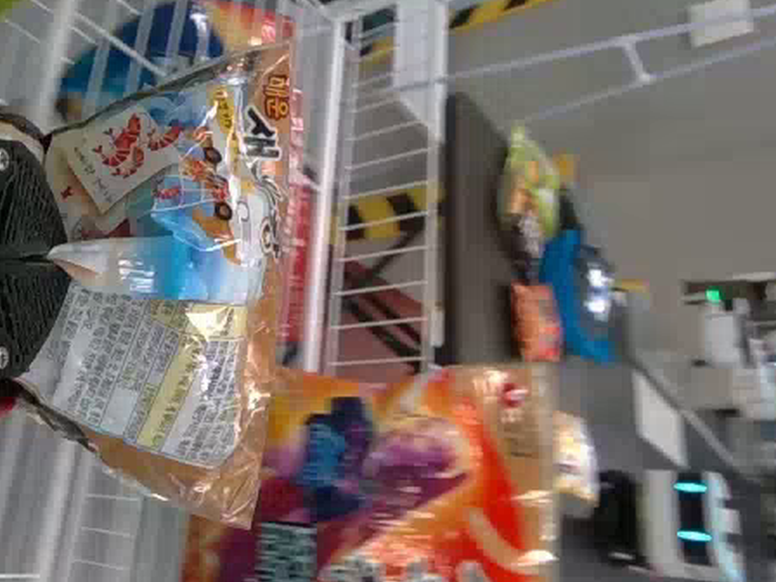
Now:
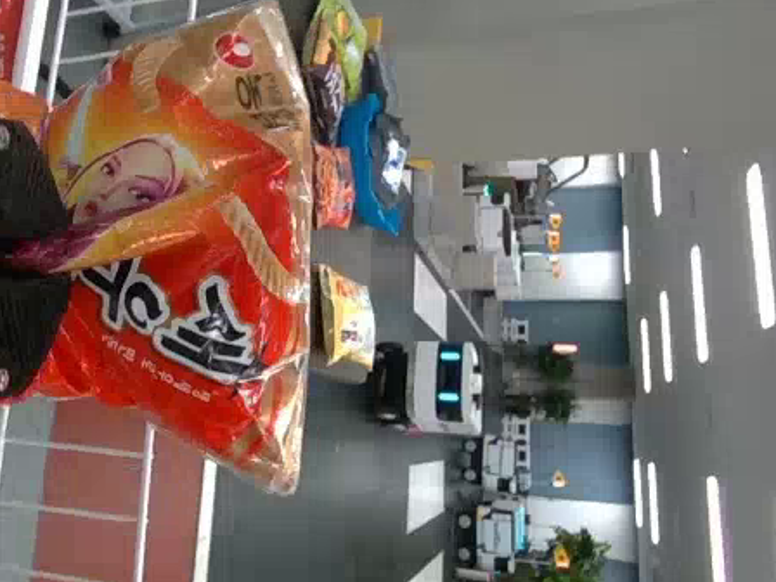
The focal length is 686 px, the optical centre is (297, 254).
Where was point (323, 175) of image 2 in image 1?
[524, 313]
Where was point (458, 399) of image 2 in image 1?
[707, 538]
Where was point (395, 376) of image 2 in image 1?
[626, 510]
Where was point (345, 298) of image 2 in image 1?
[559, 432]
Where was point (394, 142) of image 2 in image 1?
[595, 272]
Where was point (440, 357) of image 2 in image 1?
[678, 489]
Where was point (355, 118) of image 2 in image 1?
[554, 255]
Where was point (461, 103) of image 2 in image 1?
[666, 225]
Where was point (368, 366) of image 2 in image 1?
[591, 501]
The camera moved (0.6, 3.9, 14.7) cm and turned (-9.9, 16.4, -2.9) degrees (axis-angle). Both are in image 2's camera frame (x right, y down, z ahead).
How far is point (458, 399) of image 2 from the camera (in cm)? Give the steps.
Same point in image 1: (707, 538)
Lens distortion: small
Without the rotation = (707, 538) rotated by (9.9, -16.4, 2.9) degrees = (451, 397)
Parallax in x = 451 - 458 = -7 px, too small to triangulate
Depth ~ 435.6 cm
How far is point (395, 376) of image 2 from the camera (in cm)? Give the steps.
Same point in image 1: (626, 510)
Lens distortion: small
Without the rotation = (626, 510) rotated by (9.9, -16.4, 2.9) degrees = (390, 376)
Parallax in x = 390 - 395 = -5 px, too small to triangulate
Depth ~ 458.2 cm
